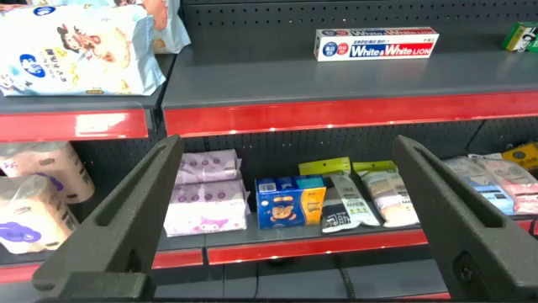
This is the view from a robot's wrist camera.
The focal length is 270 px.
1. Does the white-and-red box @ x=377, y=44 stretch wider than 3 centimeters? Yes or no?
Yes.
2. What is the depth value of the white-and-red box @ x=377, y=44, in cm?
48.7
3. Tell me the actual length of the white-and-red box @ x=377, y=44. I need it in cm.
22.3
